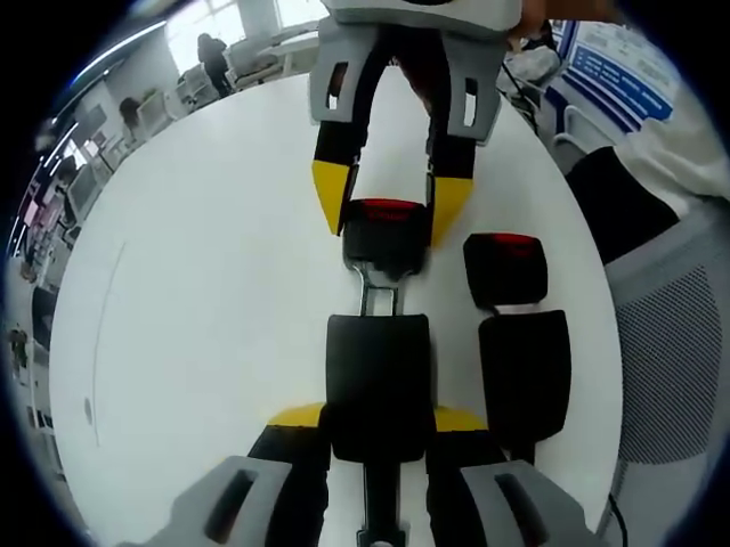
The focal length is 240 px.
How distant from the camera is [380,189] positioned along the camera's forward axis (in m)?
0.181

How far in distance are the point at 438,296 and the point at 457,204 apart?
0.058 metres

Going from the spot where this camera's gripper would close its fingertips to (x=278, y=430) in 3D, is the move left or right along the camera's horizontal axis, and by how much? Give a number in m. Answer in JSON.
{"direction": "left", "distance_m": 0.040}

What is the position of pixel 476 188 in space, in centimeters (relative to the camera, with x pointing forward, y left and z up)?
(18.3, -8.9, 9.0)

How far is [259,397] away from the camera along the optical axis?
126mm

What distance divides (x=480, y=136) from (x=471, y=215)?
0.079 meters

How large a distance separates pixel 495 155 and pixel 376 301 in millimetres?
206

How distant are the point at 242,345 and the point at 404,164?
0.639 feet

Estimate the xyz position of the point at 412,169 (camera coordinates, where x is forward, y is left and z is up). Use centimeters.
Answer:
(19.1, -3.4, 10.8)

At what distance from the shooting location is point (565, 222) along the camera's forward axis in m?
0.172

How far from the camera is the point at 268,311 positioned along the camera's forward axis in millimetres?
146

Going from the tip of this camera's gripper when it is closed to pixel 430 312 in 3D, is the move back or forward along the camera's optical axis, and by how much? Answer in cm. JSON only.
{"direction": "forward", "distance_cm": 2.8}

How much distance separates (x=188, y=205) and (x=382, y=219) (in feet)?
0.704

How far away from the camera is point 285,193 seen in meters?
0.184

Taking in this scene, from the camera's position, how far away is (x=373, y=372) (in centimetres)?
10.0

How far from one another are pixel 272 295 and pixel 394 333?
0.088m

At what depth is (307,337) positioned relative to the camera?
0.140 meters

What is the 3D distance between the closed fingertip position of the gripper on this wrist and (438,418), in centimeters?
3.7

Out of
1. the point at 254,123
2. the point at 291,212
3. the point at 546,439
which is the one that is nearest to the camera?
the point at 546,439

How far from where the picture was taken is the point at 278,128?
232 millimetres

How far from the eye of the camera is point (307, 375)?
13.1 centimetres

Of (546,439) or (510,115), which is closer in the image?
(546,439)

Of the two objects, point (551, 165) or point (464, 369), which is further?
point (551, 165)

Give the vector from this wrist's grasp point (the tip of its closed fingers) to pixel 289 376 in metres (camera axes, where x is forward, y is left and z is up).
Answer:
(0.015, 0.053, 0.008)

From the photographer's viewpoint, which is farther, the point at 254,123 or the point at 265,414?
the point at 254,123

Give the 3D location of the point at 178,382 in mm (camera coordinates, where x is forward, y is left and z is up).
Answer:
(127, 145, -67)

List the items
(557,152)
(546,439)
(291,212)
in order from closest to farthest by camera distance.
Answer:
(546,439) < (291,212) < (557,152)
